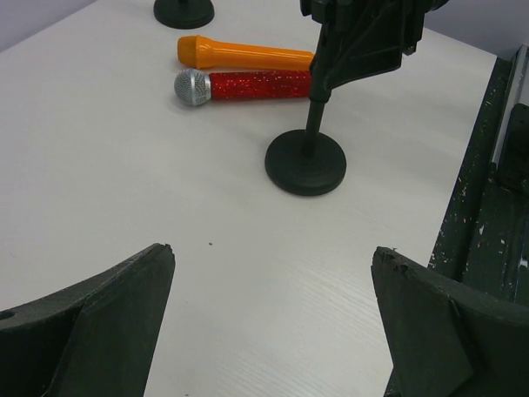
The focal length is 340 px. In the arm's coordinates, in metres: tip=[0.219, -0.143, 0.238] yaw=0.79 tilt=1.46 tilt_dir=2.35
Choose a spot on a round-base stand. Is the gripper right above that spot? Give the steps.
Round-base stand: at (300, 174)
Where the gripper would land: (257, 353)
Gap right in the picture ≈ 0.048 m
Gap up in the picture ≈ 0.211 m
Picture right, in the arm's axes = (cos(yaw), sin(yaw)) = (cos(0.79), sin(0.79)) = (0.704, 0.710)
Picture up, in the arm's axes = (-sin(yaw), cos(yaw)) = (-0.710, 0.704)
Move = gap right · picture right + gap up · picture up = 0.048 · (0.704, 0.710) + 0.211 · (-0.710, 0.704) = (-0.116, 0.183) m
Target = tip + move = (0.219, -0.143) + (-0.116, 0.183) = (0.103, 0.040) m
Distance to move = √((-0.116)² + 0.183²) = 0.217 m
Lined up (within 0.02 m)? 0.217 ≥ 0.02, so no
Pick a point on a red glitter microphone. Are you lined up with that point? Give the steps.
Red glitter microphone: at (196, 86)
Where the gripper would land: (257, 353)
Gap right in the picture ≈ -0.095 m
Gap up in the picture ≈ 0.336 m
Picture right, in the arm's axes = (cos(yaw), sin(yaw)) = (cos(0.79), sin(0.79)) = (0.704, 0.710)
Picture up, in the arm's axes = (-sin(yaw), cos(yaw)) = (-0.710, 0.704)
Move = gap right · picture right + gap up · picture up = -0.095 · (0.704, 0.710) + 0.336 · (-0.710, 0.704) = (-0.305, 0.169) m
Target = tip + move = (0.219, -0.143) + (-0.305, 0.169) = (-0.086, 0.026) m
Distance to move = √((-0.305)² + 0.169²) = 0.349 m
Lined up (within 0.02 m)? 0.349 ≥ 0.02, so no
